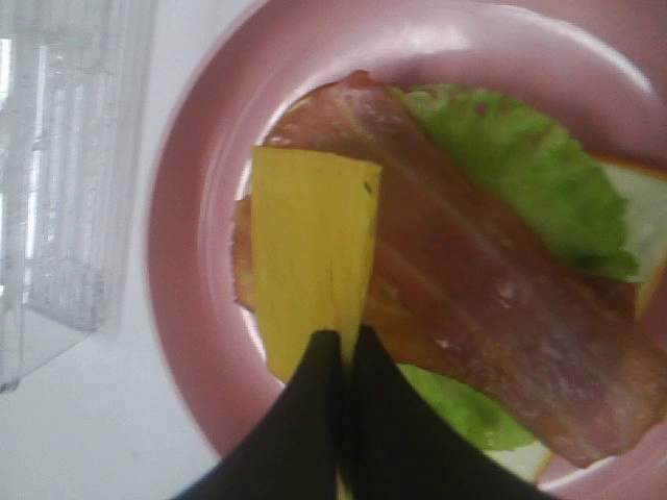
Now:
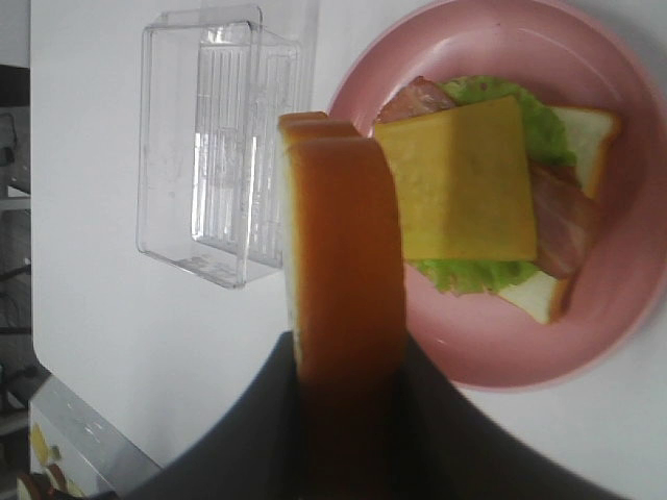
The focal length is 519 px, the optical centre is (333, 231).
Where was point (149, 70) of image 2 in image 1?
out of view
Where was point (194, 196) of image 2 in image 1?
out of view
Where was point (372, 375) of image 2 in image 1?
moved
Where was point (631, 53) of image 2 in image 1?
out of view
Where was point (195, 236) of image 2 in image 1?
out of view
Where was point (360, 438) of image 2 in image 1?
moved
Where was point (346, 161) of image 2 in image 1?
moved
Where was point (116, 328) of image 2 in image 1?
out of view
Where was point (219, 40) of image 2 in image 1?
out of view
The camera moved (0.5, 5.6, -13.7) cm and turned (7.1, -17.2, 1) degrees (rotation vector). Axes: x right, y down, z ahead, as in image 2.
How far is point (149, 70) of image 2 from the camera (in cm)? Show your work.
In image 1: out of view, so can't triangulate
Estimated depth ≈ 44.1 cm
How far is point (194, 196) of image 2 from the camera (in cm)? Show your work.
In image 1: out of view, so can't triangulate
Estimated depth ≈ 47.2 cm
